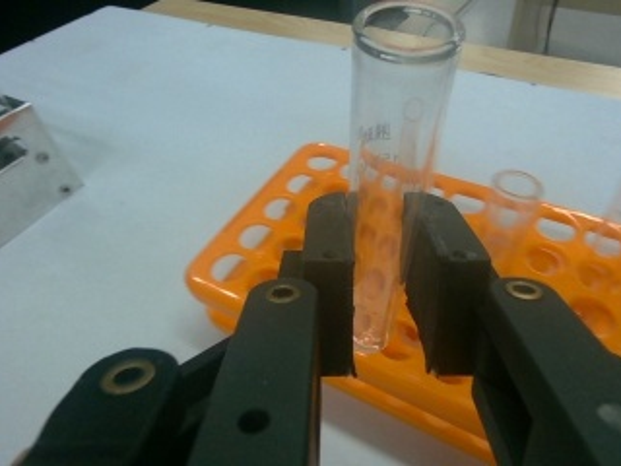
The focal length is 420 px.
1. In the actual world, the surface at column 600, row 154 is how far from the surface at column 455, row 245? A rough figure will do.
Straight line: 293 millimetres.
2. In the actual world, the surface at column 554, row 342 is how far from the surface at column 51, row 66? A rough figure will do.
Straight line: 605 millimetres.
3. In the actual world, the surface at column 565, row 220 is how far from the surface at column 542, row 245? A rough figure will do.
Straight line: 25 millimetres.
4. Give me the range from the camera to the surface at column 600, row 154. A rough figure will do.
Looks like 295 millimetres.
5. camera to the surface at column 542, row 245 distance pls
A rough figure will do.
The depth is 189 millimetres.
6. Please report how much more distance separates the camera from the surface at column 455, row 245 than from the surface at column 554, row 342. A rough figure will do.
20 millimetres behind.
